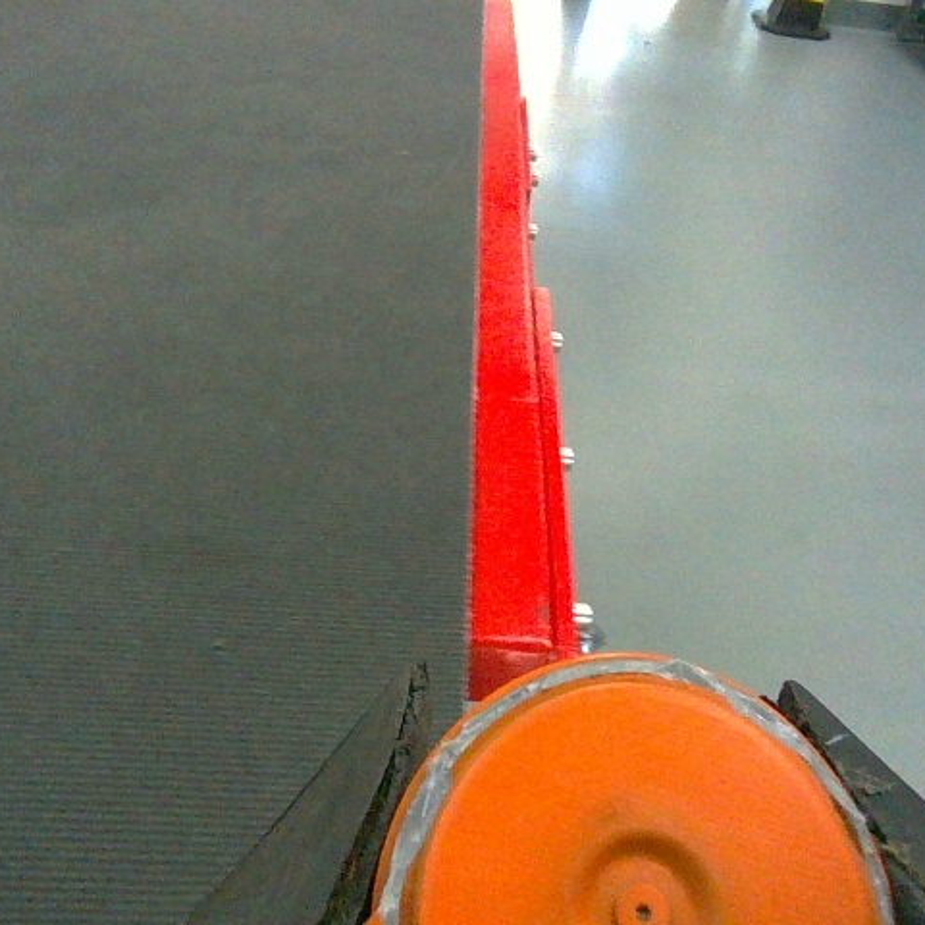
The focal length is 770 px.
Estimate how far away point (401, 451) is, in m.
0.33
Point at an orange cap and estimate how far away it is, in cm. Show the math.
Pixel: (633, 819)
Endpoints: (409, 789), (848, 789)
Size in pixels = 848 - 409 = 439 px
True size ≈ 4.0 cm
Distance = focal length · true size / size in pixels = 770 · 4.0 / 439 = 7.0 cm
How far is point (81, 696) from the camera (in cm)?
24.2
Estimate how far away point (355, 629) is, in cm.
26.9
